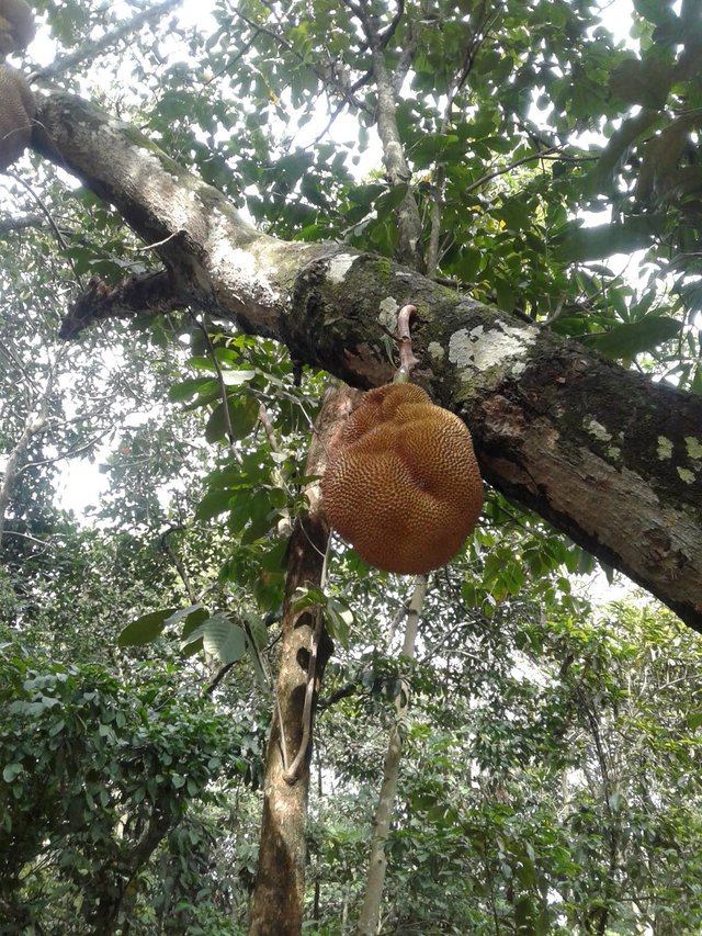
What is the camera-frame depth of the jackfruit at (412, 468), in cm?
95.1
